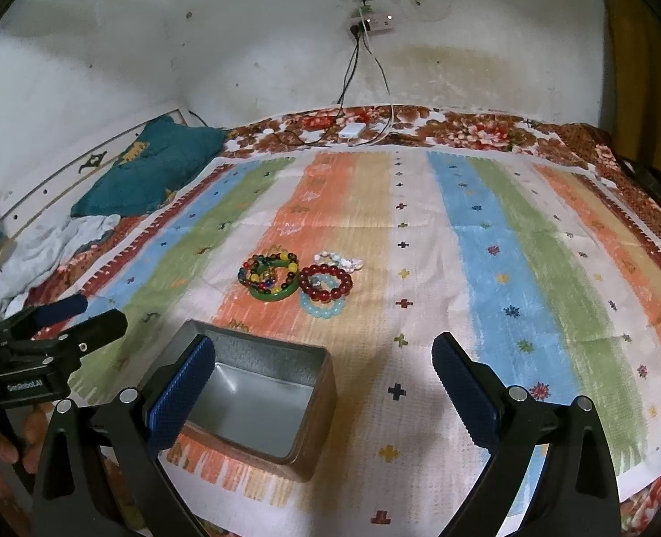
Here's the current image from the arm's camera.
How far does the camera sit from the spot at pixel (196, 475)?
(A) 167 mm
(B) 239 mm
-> A
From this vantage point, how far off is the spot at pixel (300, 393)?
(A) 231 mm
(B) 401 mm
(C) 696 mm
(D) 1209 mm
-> A
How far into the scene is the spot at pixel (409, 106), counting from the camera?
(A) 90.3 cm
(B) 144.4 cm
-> A
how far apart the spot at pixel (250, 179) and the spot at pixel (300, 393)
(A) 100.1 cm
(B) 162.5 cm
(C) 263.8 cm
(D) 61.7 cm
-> D
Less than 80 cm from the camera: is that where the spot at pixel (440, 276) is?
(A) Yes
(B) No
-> A
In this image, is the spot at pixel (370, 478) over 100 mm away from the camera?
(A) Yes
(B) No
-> A
